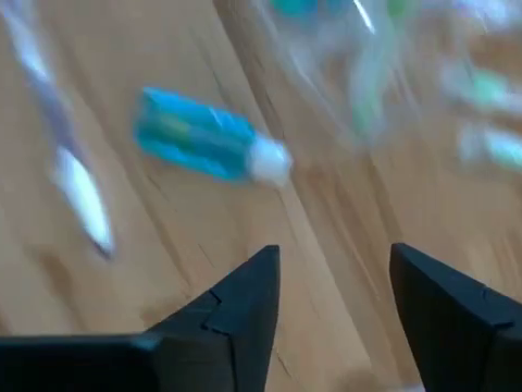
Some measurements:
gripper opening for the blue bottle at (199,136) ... 1.5 in
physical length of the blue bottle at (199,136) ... 3.6 in
